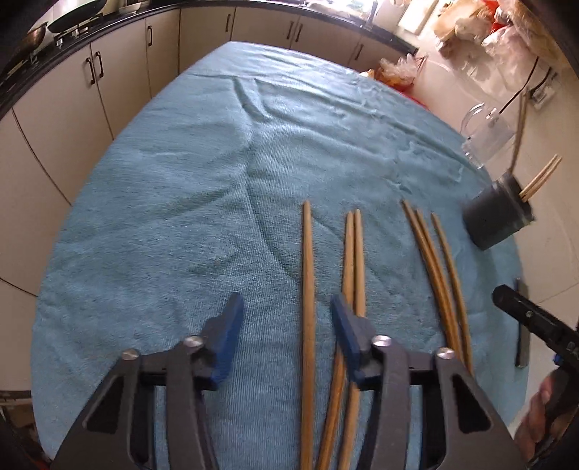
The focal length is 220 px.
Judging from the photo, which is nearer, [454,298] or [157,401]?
[157,401]

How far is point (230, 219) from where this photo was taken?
0.151m

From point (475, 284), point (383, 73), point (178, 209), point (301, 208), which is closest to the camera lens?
point (178, 209)

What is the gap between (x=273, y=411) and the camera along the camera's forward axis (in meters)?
0.103

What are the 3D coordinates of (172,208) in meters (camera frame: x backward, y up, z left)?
(-0.142, 0.023, 0.082)

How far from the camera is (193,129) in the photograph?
179 millimetres

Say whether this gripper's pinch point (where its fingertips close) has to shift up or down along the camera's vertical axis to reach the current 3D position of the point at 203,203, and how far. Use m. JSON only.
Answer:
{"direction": "up", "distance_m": 0.062}

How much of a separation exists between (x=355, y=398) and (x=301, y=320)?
0.066m

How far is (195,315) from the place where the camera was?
118mm

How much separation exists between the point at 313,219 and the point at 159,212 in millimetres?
115

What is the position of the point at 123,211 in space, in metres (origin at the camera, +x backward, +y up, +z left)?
(-0.129, 0.022, 0.120)

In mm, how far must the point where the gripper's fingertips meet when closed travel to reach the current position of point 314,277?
28

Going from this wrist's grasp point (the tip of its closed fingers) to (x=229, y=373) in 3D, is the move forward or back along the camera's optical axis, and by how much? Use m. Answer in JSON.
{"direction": "back", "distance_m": 0.022}

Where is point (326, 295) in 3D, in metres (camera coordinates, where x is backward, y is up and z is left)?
(-0.145, -0.037, -0.026)

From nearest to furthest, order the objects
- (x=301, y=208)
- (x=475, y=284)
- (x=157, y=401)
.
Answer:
(x=157, y=401)
(x=301, y=208)
(x=475, y=284)

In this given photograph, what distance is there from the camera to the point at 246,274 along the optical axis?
13.8 centimetres

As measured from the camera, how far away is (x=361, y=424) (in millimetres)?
108

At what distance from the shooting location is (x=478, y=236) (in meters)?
0.219

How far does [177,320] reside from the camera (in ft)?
0.371

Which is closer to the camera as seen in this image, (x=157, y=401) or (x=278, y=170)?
(x=157, y=401)

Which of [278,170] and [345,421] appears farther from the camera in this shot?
[278,170]

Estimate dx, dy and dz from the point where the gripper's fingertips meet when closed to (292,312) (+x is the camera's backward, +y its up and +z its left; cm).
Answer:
(-0.4, -1.0, -0.4)

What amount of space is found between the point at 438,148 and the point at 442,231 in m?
0.216

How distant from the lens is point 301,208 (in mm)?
170

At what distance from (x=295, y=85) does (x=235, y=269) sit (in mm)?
281

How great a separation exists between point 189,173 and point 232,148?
0.046m

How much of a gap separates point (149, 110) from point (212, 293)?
0.214 meters
